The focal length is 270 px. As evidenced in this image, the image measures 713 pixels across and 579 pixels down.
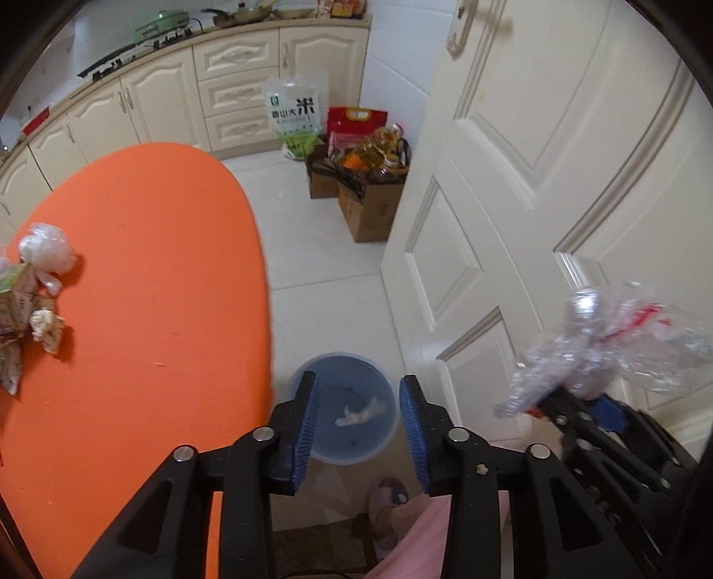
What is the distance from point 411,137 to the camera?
0.822 meters

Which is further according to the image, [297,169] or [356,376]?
[297,169]

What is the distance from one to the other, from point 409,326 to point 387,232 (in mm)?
410

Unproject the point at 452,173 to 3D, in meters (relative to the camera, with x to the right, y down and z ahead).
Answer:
(0.176, -0.261, 0.469)

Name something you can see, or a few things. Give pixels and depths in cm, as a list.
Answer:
- door [557, 200]: 24.9 cm
- blue bin [343, 409]: 70.8 cm
- orange table [156, 289]: 12.4 cm

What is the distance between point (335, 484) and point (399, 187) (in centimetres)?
90.9

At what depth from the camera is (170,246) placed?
13.6 centimetres

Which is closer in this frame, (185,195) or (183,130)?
(185,195)

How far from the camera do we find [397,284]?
0.889 metres

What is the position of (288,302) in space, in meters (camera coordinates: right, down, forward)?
(-0.236, -0.039, 0.958)

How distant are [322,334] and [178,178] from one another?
0.767 metres

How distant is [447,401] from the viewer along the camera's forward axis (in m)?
0.615

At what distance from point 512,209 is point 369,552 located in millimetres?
851

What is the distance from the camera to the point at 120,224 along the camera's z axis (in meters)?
0.141

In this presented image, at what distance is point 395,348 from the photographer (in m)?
0.913

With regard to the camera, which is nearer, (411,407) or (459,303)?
(411,407)

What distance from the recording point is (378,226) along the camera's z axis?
1009 millimetres

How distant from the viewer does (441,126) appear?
462mm
